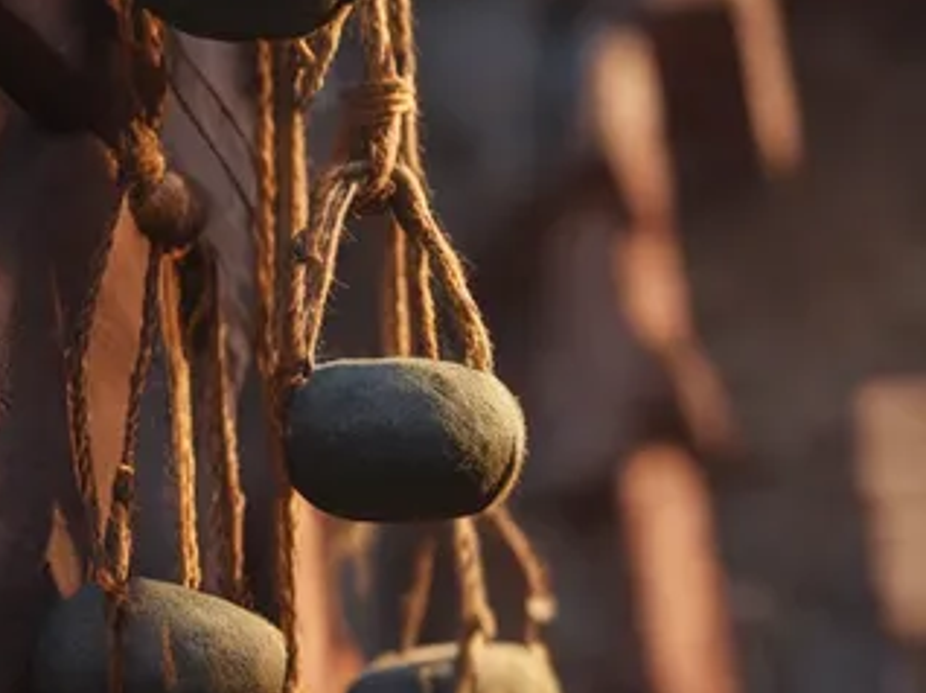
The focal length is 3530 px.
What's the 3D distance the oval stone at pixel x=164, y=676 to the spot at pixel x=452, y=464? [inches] 3 inches
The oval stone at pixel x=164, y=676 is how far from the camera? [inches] 27 inches
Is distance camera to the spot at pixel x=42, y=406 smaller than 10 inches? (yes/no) no
